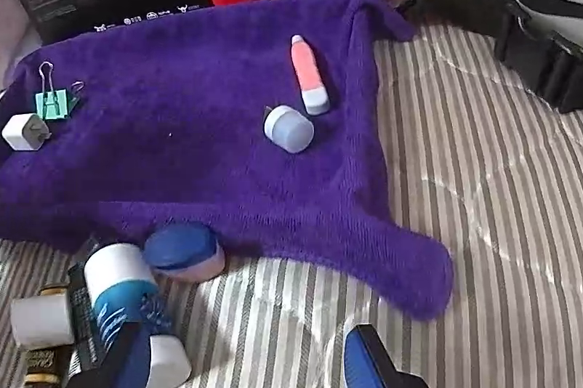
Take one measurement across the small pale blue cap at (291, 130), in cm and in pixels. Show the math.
Real span ≈ 3.1 cm
Opposite edges: (266, 115), (310, 142)
Apparent span = sqrt((310 - 266)^2 + (142 - 115)^2) = 52 px
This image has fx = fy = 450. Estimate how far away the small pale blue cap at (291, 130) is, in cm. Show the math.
Depth = focal length * real span / apparent span = 450 * 3.1 / 52 = 26.8 cm
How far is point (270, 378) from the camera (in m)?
0.200
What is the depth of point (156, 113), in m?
0.331
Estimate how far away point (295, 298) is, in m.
0.219
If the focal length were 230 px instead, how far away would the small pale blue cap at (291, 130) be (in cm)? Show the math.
Depth = focal length * real span / apparent span = 230 * 3.1 / 52 = 13.7 cm
